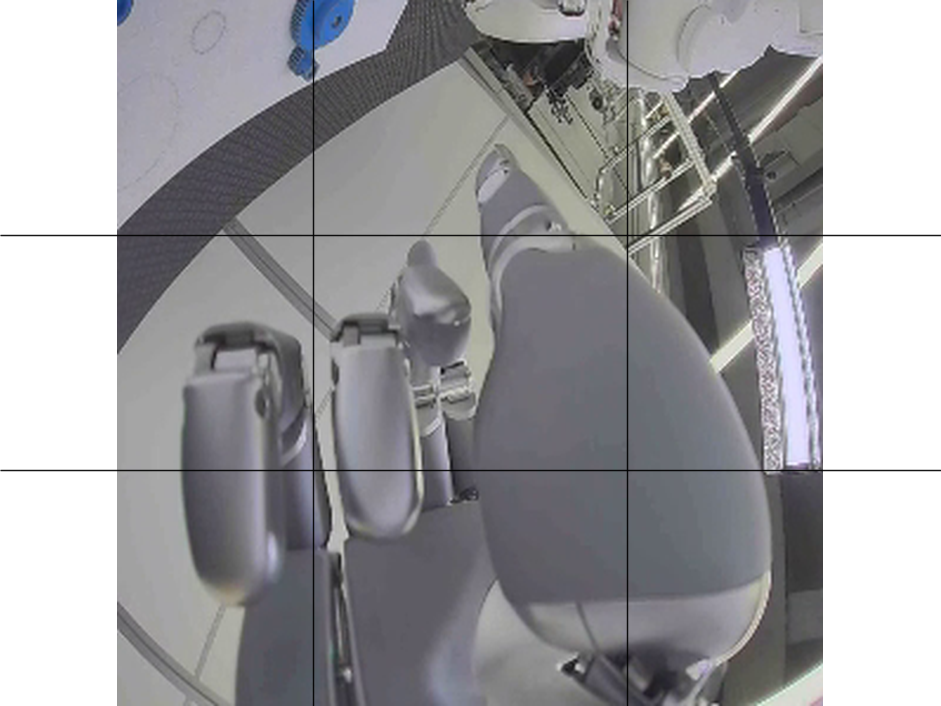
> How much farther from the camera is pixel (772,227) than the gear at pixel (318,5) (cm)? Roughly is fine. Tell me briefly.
The gap is 29 cm.
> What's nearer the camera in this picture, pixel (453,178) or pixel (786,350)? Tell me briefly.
Pixel (786,350) is in front.
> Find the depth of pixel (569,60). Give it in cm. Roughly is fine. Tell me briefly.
It's 155 cm away.
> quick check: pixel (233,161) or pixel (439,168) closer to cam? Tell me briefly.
That's pixel (233,161).
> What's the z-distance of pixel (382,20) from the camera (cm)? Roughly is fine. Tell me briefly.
Roughly 27 cm from the viewpoint.
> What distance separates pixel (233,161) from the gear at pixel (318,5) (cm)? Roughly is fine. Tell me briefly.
I get 14 cm.
